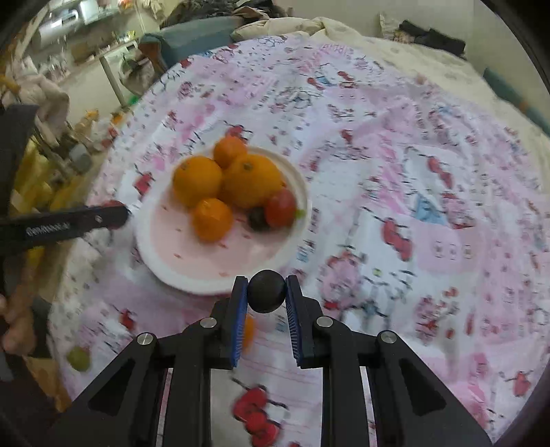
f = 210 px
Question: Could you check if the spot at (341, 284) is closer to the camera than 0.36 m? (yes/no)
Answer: Yes.

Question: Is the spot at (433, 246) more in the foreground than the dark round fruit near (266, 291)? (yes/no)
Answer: No.

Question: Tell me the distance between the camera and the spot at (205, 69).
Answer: Around 0.367 m.

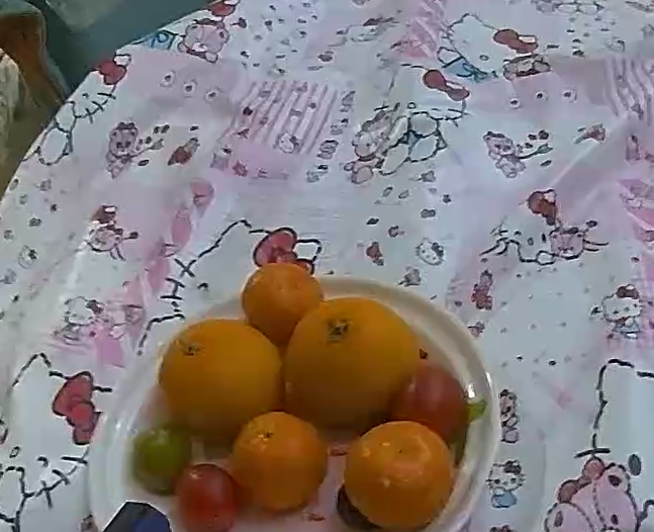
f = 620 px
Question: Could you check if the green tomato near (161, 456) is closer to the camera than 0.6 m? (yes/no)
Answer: Yes.

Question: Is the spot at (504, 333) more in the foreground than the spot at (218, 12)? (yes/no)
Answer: Yes.

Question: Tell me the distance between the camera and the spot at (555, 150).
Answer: Around 0.431 m.

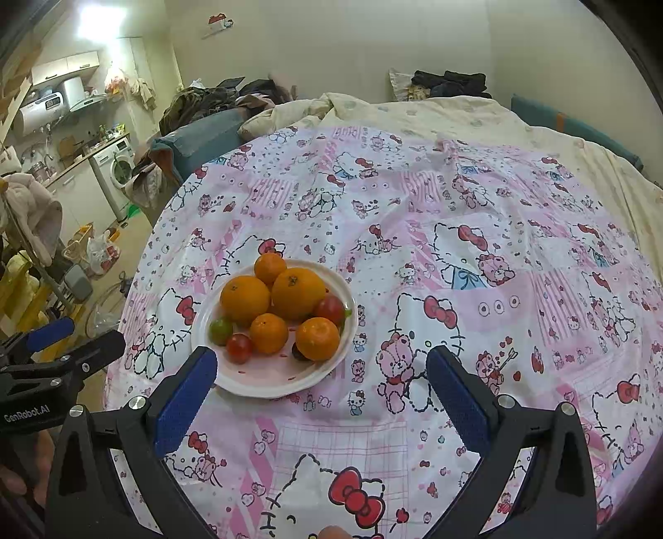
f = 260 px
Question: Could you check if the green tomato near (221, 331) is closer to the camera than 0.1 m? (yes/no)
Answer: No.

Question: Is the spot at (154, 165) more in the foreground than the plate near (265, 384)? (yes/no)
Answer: No.

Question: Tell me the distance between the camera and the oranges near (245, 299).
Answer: Around 0.281 m.

